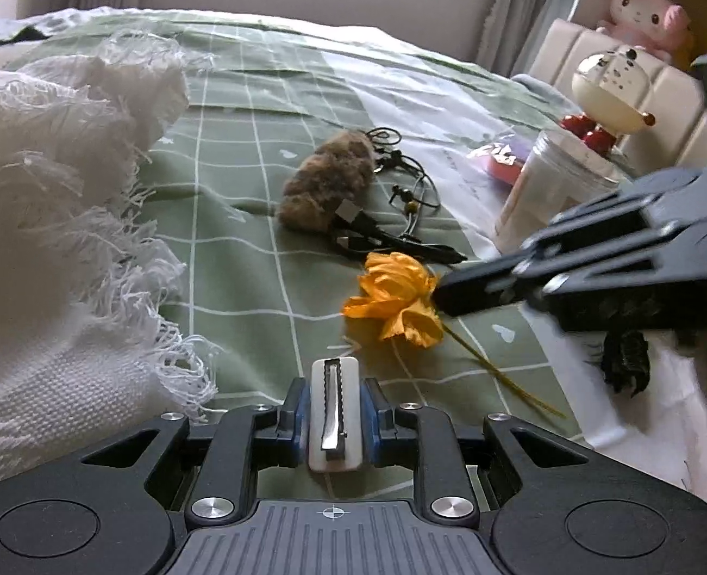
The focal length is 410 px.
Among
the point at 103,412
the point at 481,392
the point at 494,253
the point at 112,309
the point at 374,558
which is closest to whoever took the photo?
the point at 374,558

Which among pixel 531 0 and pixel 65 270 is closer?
pixel 65 270

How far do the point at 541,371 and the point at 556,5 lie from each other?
2128 millimetres

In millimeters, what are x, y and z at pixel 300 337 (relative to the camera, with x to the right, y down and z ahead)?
(-25, 23, 189)

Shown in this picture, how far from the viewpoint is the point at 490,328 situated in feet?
0.759

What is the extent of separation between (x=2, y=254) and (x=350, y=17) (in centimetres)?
212.0

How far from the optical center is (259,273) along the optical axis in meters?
0.212

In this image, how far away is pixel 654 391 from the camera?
0.780 ft

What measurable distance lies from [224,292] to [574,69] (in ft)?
4.571

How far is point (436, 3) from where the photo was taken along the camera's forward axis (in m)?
1.736

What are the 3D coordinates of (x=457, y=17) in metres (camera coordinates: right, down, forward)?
(0.579, -1.449, 1.794)

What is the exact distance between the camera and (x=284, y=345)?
0.183m

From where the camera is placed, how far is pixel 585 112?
83.5cm

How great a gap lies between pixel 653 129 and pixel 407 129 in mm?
849

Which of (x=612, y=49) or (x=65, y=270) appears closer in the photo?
(x=65, y=270)

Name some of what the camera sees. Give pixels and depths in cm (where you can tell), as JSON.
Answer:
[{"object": "flower", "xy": [395, 297], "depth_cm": 19.0}, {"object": "white fringed blanket", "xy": [14, 215], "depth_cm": 11.0}, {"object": "green checked bedspread", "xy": [243, 237], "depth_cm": 22.7}, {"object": "pale jar", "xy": [542, 193], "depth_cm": 27.2}, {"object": "stem", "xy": [494, 371], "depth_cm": 20.5}, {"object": "metal strip", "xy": [334, 422]}]

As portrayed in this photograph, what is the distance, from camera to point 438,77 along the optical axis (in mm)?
776

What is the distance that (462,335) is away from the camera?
219mm
